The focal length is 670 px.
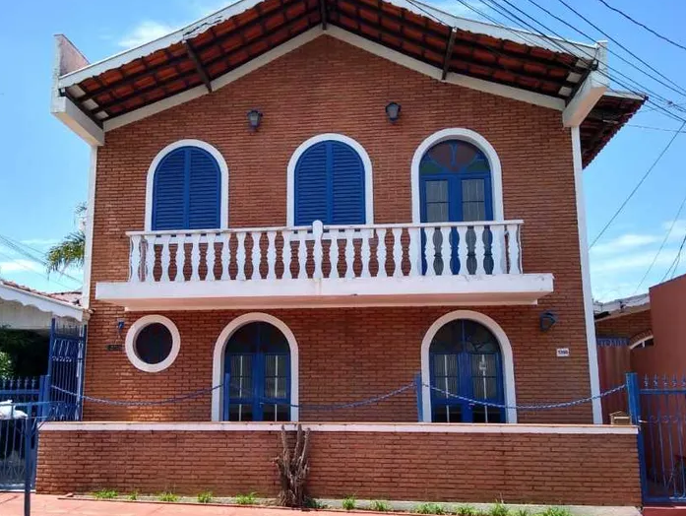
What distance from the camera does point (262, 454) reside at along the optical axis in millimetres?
8964

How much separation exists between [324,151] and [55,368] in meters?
5.45

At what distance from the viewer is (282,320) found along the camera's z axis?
10.6 metres

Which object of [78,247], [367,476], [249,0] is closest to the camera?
[367,476]

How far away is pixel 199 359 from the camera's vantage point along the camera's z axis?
1057 cm

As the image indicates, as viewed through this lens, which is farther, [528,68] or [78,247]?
[78,247]

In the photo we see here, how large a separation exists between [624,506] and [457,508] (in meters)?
2.02

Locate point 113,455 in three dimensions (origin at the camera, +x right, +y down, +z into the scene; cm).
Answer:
(-316, 272, 915)

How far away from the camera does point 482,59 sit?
1081 centimetres

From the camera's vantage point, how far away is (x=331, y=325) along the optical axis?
34.6 feet

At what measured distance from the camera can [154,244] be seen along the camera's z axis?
1052 cm

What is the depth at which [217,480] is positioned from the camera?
29.4 ft

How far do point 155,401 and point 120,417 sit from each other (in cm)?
60

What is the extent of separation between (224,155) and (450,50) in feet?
13.2

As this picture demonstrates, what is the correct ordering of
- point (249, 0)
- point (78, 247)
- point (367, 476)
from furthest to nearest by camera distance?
point (78, 247) > point (249, 0) > point (367, 476)

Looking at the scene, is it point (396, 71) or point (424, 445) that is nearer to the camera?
point (424, 445)

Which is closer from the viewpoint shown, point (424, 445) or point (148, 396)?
point (424, 445)

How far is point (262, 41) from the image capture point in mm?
11390

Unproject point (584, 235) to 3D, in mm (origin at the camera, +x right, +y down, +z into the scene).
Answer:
(3701, -340, 10571)

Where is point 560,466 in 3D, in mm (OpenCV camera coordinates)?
(2735, 2623, 8635)

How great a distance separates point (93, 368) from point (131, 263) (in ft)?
6.28

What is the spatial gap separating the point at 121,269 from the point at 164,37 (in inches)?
150

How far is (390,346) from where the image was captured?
10.4 m
